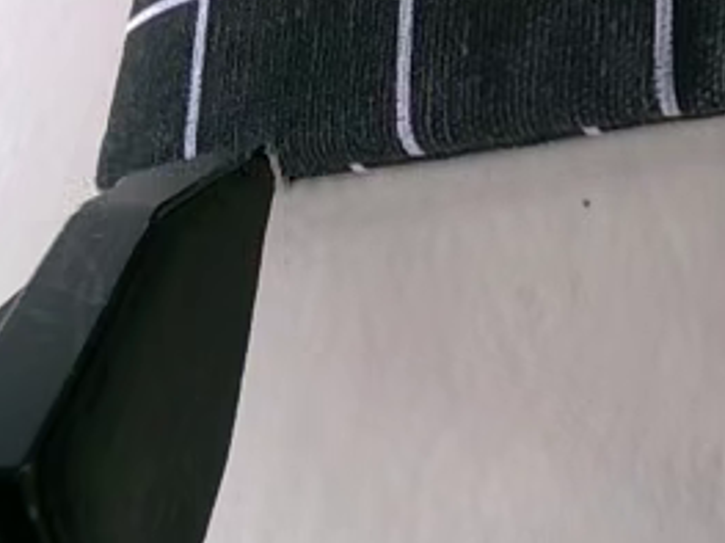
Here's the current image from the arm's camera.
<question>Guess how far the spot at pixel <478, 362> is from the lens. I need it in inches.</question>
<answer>Estimated at 5.1in.</answer>
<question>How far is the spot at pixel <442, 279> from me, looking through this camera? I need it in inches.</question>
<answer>5.4in, roughly.</answer>
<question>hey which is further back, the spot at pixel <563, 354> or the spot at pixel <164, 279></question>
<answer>The spot at pixel <563, 354> is the farther one.</answer>
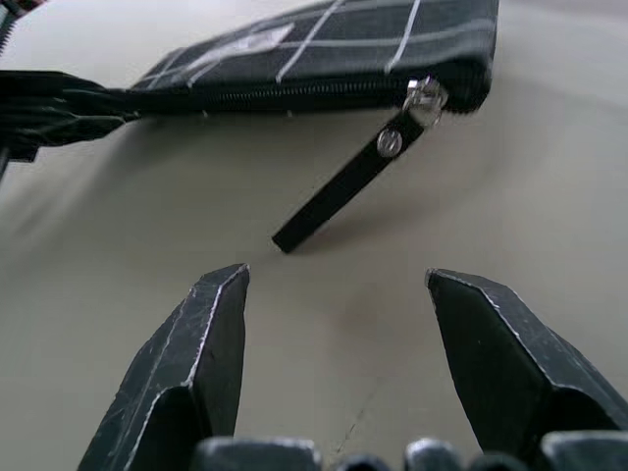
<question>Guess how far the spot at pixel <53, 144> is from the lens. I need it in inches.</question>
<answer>Estimated at 8.2in.</answer>
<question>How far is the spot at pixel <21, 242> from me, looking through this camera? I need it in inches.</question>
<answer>7.9in, roughly.</answer>
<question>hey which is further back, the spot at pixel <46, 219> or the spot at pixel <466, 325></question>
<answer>The spot at pixel <46, 219> is the farther one.</answer>
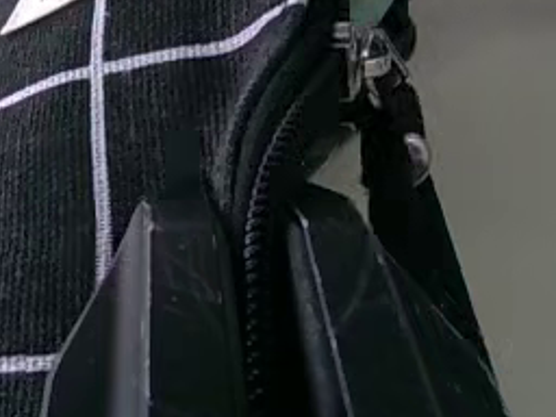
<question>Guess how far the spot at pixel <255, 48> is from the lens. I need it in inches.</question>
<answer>Estimated at 4.3in.</answer>
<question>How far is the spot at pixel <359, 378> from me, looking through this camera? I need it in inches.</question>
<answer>2.6in, roughly.</answer>
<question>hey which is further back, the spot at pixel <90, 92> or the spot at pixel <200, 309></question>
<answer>The spot at pixel <90, 92> is the farther one.</answer>
